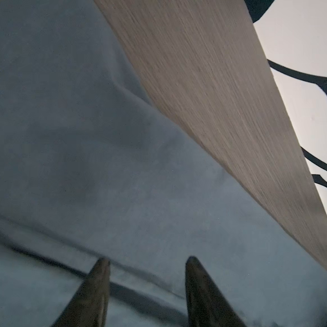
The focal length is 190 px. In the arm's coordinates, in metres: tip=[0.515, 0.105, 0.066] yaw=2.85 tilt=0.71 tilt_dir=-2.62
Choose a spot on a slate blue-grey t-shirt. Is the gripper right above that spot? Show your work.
Slate blue-grey t-shirt: at (44, 146)
Where the gripper would land: (110, 241)
Error right in the image ≈ -0.042 m
Error up in the image ≈ 0.060 m
Image right, in the arm's axes = (cos(yaw), sin(yaw)) = (cos(2.85), sin(2.85)) = (-0.958, 0.287)
Image up, in the arm's axes = (-sin(yaw), cos(yaw)) = (-0.287, -0.958)
Move = error right × image right + error up × image up = -0.042 × (-0.958, 0.287) + 0.060 × (-0.287, -0.958) = (0.023, -0.070) m
New position = tip + move = (0.515, 0.105) + (0.023, -0.070) = (0.538, 0.035) m
Distance to move = √(0.023² + (-0.070)²) = 0.074 m
Lined up (within 0.02 m)? 0.074 ≥ 0.02, so no
